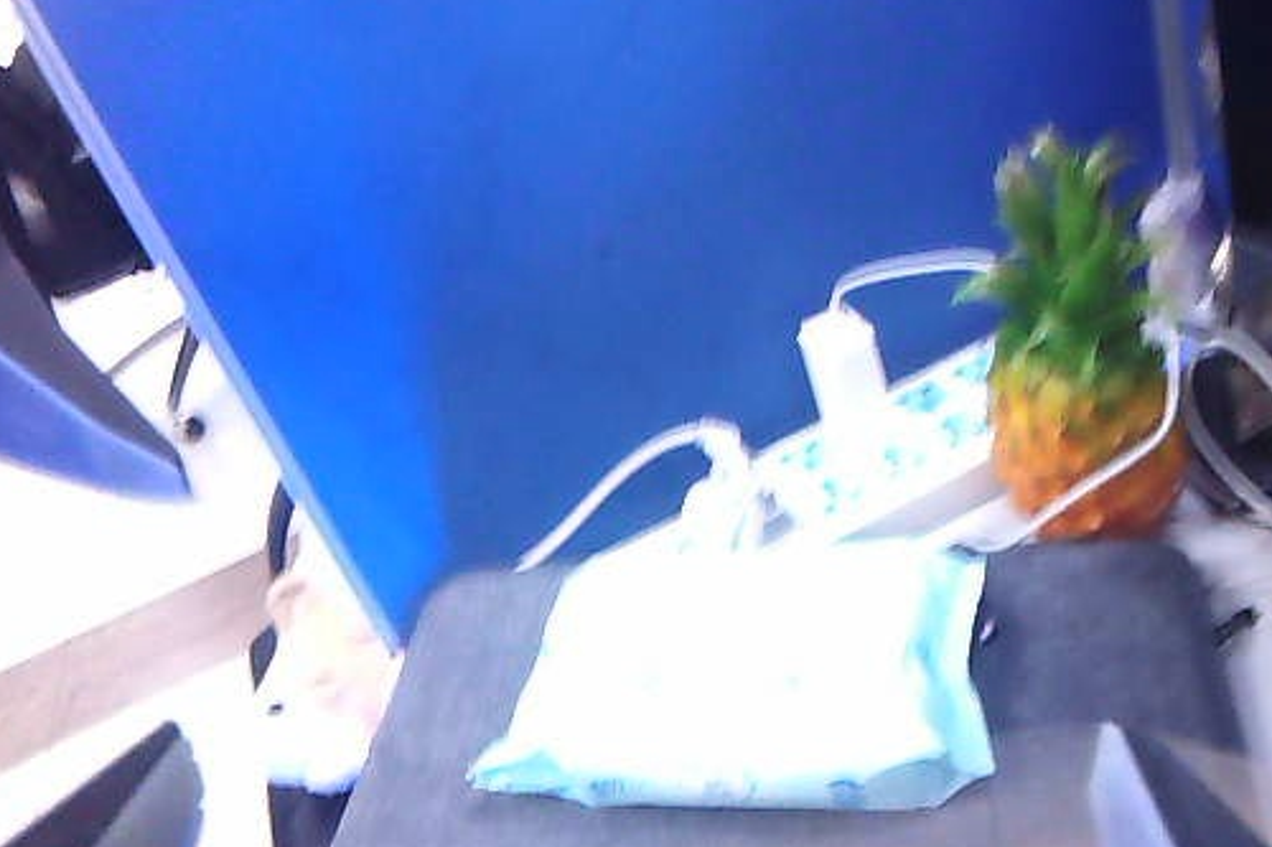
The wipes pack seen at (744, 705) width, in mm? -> around 126mm
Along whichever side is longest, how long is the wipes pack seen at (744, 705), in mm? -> around 215mm
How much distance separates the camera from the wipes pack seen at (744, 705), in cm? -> around 52.0cm
